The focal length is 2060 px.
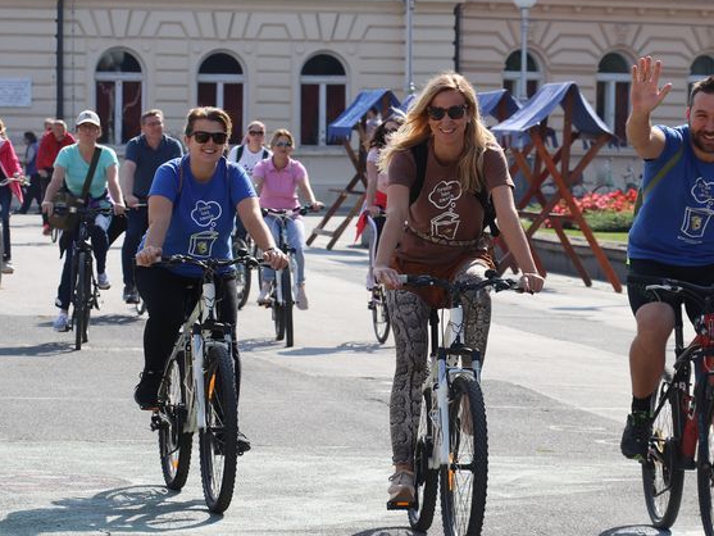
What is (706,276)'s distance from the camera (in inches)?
312

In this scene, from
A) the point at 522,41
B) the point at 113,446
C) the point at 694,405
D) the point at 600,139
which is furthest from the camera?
the point at 522,41

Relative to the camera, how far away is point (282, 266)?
851cm

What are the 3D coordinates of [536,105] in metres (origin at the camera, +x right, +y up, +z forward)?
(2.08, 1.88, 23.93)

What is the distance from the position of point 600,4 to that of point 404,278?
3676 cm

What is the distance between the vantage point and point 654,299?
788 centimetres

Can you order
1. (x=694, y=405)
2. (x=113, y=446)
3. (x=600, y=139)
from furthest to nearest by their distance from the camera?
1. (x=600, y=139)
2. (x=113, y=446)
3. (x=694, y=405)

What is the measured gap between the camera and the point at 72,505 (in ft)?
27.0

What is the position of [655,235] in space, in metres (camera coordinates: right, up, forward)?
(1.14, 0.13, 7.90)

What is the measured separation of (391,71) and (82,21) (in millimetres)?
6422

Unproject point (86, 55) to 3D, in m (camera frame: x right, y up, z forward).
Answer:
(-5.49, 4.31, 41.56)

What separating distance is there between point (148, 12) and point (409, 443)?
34637 millimetres

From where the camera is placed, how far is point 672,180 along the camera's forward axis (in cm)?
785

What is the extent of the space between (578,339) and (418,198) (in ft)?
30.7

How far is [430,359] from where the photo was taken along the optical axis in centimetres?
776

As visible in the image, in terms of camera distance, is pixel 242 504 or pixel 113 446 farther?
pixel 113 446

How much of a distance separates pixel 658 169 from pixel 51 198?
28.6 ft

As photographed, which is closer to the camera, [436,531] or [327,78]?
[436,531]

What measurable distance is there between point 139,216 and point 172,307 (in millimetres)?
7673

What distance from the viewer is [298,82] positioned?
42.5 metres

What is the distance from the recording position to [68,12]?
41.4m

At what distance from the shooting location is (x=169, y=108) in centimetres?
4172

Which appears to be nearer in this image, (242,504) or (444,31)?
(242,504)
